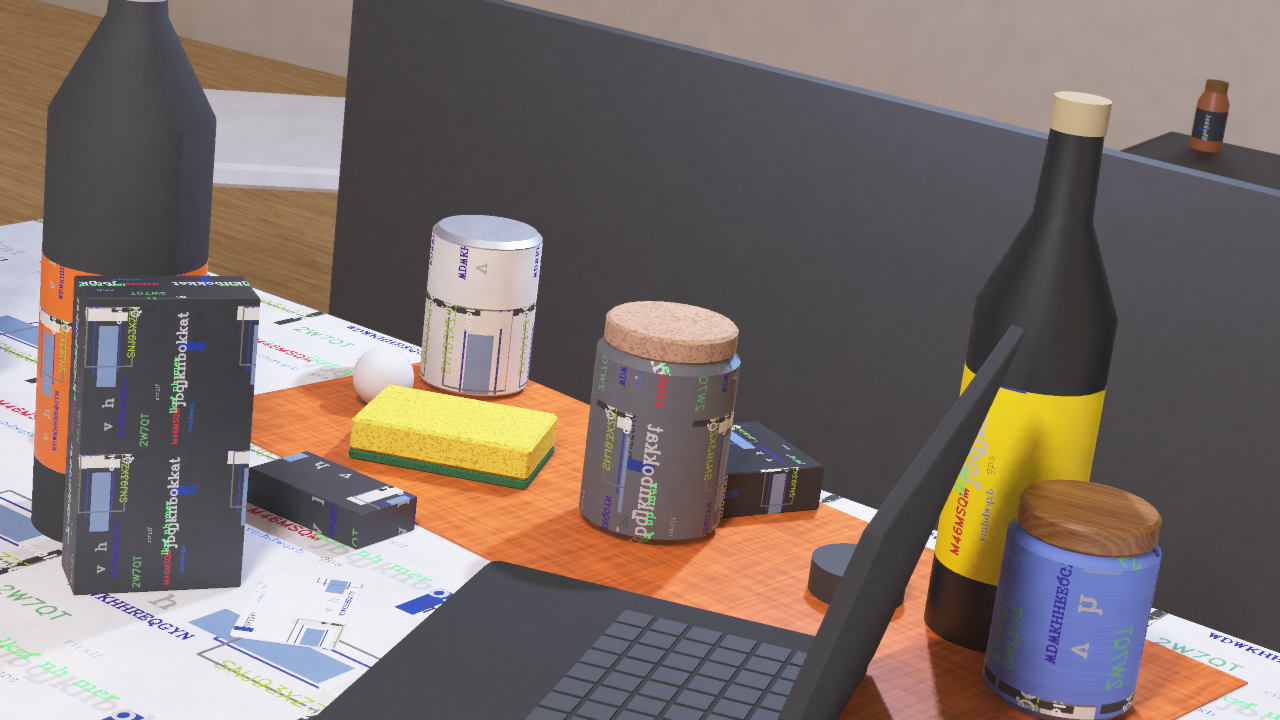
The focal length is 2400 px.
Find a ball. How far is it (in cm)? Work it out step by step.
Pixel: (381, 371)
Edge pixels: (353, 381), (409, 361)
Apparent size = sqrt((409 - 353)**2 + (381 - 361)**2) = 59 px
Real size ~ 3.8 cm
Depth = focal length * real size / apparent size = 2400 * 3.8 / 59 = 154.6 cm
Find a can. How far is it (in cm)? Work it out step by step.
Pixel: (480, 306)
Edge pixels: (426, 301), (534, 312)
Apparent size = sqrt((534 - 426)**2 + (312 - 301)**2) = 109 px
Real size ~ 7.2 cm
Depth = focal length * real size / apparent size = 2400 * 7.2 / 109 = 158.5 cm
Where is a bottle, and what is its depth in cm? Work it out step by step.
Pixel: (1041, 374)
Edge pixels: (965, 361), (1106, 385)
Apparent size = sqrt((1106 - 965)**2 + (385 - 361)**2) = 143 px
Real size ~ 7.5 cm
Depth = focal length * real size / apparent size = 2400 * 7.5 / 143 = 125.9 cm
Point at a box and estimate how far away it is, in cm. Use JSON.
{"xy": [331, 499], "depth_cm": 135.0}
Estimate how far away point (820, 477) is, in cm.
147.2
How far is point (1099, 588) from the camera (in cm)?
119.9
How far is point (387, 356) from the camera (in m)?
1.55
